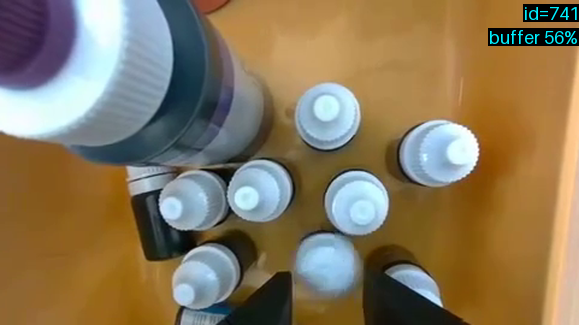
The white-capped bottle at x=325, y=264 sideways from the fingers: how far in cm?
Right 0.3 cm
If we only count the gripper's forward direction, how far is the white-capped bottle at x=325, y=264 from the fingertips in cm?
0.5 cm
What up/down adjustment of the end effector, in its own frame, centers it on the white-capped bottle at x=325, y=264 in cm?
Up 0.5 cm
